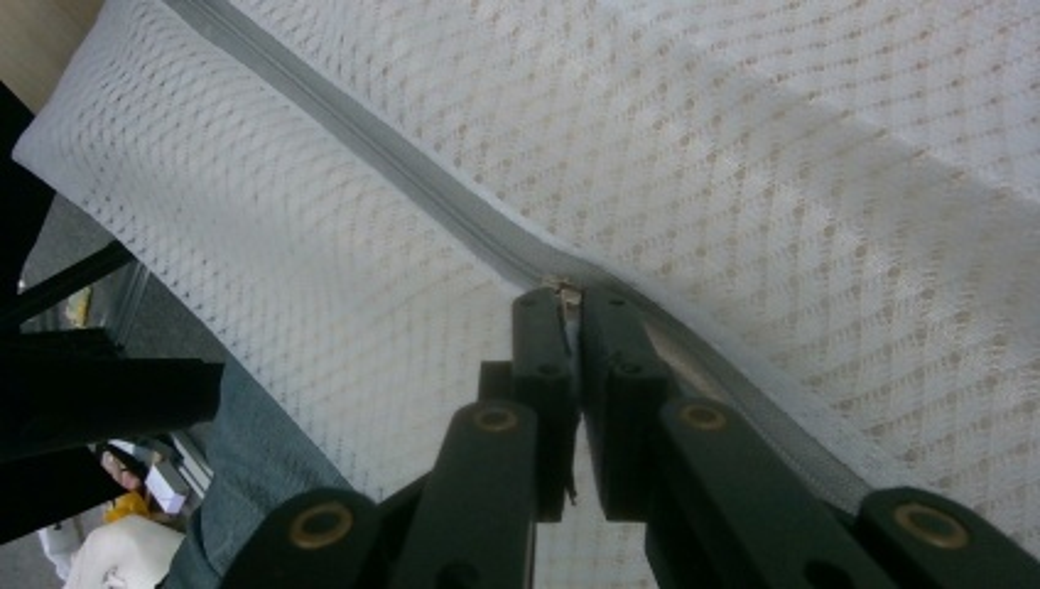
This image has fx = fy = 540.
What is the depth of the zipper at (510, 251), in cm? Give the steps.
Real size ≈ 1.5 cm
Edge pixels: (498, 270), (528, 228)
Size in the image = √((528 − 498)² + (270 − 228)²) = 52 px
Distance = focal length × real size ÷ size in the image = 540 × 1.5 ÷ 52 = 15.6 cm
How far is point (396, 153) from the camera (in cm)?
16.7
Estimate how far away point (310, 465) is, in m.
0.222
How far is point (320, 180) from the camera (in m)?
0.172
